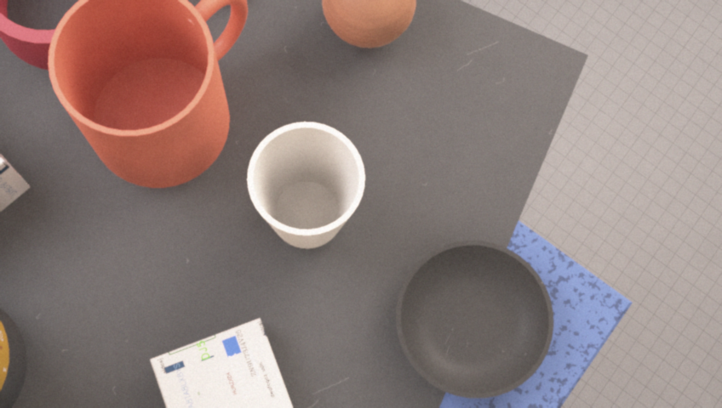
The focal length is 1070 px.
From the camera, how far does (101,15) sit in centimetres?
61.2

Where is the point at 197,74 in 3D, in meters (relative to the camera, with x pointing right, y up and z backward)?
(-0.106, 0.084, -0.692)

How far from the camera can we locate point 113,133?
1.871 ft

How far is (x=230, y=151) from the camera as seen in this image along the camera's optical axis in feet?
2.248

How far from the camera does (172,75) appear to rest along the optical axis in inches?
27.22

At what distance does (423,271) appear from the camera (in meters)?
0.657

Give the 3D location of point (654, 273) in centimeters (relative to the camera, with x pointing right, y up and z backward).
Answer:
(40.4, -9.6, -146.9)

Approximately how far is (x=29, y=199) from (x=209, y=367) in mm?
163

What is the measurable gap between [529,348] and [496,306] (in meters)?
0.033

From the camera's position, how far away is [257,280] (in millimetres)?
666

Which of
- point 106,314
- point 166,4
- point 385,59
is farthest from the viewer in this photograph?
point 385,59

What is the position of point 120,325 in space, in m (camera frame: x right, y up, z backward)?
(-0.148, -0.075, -0.656)

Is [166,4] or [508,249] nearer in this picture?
[166,4]

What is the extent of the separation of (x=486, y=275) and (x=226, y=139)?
0.615 ft

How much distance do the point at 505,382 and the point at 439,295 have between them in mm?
67

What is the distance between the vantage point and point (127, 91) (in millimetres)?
687

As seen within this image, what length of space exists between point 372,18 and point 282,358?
0.217 meters

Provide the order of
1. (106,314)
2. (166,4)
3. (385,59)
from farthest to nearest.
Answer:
(385,59), (106,314), (166,4)

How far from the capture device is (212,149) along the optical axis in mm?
661

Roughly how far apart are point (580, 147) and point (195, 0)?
905 millimetres

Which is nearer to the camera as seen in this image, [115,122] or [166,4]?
[166,4]

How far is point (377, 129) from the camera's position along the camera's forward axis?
2.273ft
